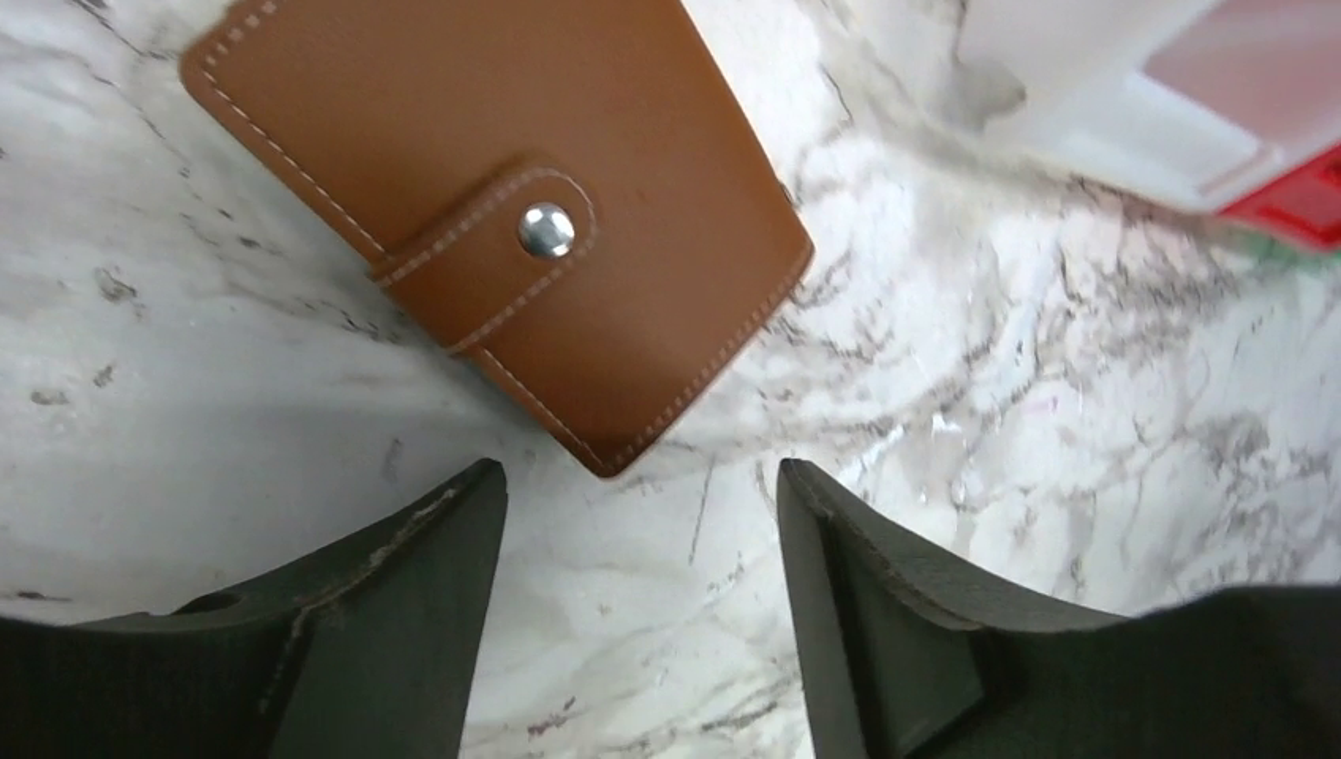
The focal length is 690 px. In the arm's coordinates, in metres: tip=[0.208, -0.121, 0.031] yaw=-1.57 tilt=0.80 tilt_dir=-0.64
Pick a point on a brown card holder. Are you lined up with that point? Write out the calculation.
Brown card holder: at (509, 138)
Spot straight below the gripper: (637, 470)
Gap right in the picture ≈ -0.025 m
Gap up in the picture ≈ 0.068 m
Picture right, in the arm's axes = (cos(yaw), sin(yaw)) = (cos(-1.57), sin(-1.57)) = (0.001, -1.000)
Picture up, in the arm's axes = (-sin(yaw), cos(yaw)) = (1.000, 0.001)
Move = gap right · picture right + gap up · picture up = -0.025 · (0.001, -1.000) + 0.068 · (1.000, 0.001) = (0.068, 0.025) m
Target = tip + move = (0.208, -0.121) + (0.068, 0.025) = (0.276, -0.096) m
Length of the move = √(0.068² + 0.025²) = 0.072 m
Lined up (within 0.02 m)? 0.072 ≥ 0.02, so no
